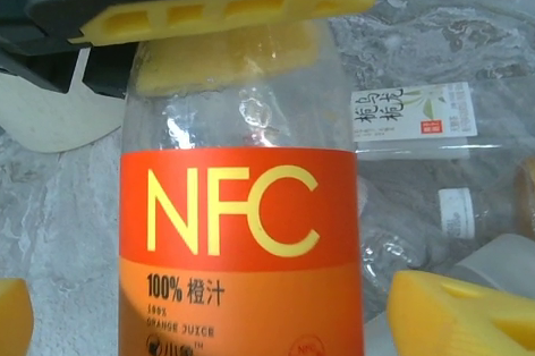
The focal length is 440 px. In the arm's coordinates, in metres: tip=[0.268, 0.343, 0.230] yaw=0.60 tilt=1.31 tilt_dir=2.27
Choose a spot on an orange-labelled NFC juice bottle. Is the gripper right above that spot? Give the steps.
Orange-labelled NFC juice bottle: at (241, 289)
Going straight down, the gripper lands at: (209, 296)
Gap right in the image ≈ 0.010 m
Gap up in the image ≈ -0.005 m
Image right, in the arm's axes = (cos(yaw), sin(yaw)) = (cos(0.60), sin(0.60)) = (0.825, 0.565)
Image up, in the arm's axes = (-sin(yaw), cos(yaw)) = (-0.565, 0.825)
Move = gap right * image right + gap up * image up = 0.010 * (0.825, 0.565) + (-0.005) * (-0.565, 0.825) = (0.011, 0.002) m
Goal = tip + move = (0.268, 0.343) + (0.011, 0.002) = (0.279, 0.345) m
Length of the move = sqrt(0.011^2 + 0.002^2) = 0.011 m
Lined up (within 0.02 m)? 0.011 < 0.02, so yes
